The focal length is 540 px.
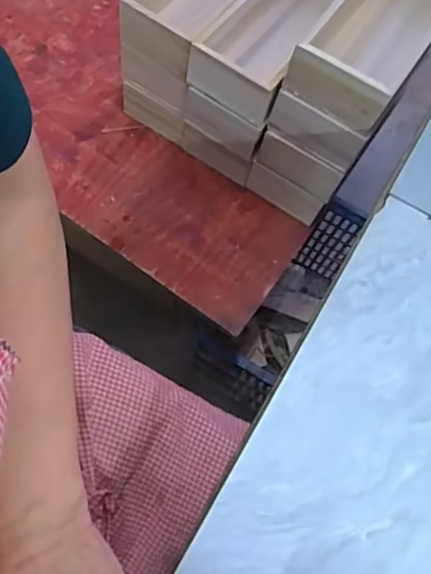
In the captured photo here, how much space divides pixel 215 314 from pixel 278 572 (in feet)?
1.093

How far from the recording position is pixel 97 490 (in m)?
0.400

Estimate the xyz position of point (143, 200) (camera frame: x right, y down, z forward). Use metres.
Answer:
(-0.094, -0.113, 0.686)

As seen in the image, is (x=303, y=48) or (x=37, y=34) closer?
(x=303, y=48)

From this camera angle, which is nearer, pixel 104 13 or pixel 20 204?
pixel 20 204

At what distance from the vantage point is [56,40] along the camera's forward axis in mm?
761

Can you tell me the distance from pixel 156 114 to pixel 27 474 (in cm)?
52.3

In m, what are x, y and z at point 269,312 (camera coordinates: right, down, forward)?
(0.109, 0.049, 1.119)

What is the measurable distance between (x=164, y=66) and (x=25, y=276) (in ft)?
1.333

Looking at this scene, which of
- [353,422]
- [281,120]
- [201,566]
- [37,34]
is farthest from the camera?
[37,34]

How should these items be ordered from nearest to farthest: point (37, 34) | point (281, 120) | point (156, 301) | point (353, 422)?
1. point (353, 422)
2. point (281, 120)
3. point (37, 34)
4. point (156, 301)

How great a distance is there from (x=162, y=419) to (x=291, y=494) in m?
0.123

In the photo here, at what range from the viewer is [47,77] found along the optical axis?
735 millimetres

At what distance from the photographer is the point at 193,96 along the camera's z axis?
0.610m

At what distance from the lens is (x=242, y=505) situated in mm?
353

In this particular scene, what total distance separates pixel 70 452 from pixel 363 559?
192 millimetres

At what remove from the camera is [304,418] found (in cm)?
37.9

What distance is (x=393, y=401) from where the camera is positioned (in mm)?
389

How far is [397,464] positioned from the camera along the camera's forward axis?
14.66 inches

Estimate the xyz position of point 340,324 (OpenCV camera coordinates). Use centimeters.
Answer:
(9.1, 2.6, 40.3)

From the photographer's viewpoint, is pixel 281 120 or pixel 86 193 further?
pixel 86 193

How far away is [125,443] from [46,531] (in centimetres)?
13.3

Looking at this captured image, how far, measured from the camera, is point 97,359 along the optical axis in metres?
0.432
